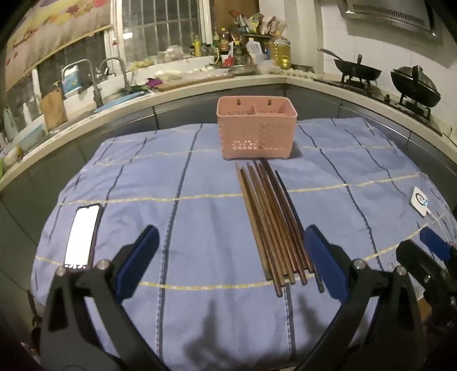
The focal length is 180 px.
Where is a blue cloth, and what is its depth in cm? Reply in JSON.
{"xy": [203, 306], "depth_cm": 17.2}
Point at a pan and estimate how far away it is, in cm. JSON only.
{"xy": [350, 68], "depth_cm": 62.9}
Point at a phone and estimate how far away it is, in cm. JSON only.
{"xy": [86, 239], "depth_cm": 22.2}
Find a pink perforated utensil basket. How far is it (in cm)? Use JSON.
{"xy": [256, 126], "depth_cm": 33.5}
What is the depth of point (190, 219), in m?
0.27
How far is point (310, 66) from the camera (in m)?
1.01
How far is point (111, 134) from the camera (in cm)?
59.8
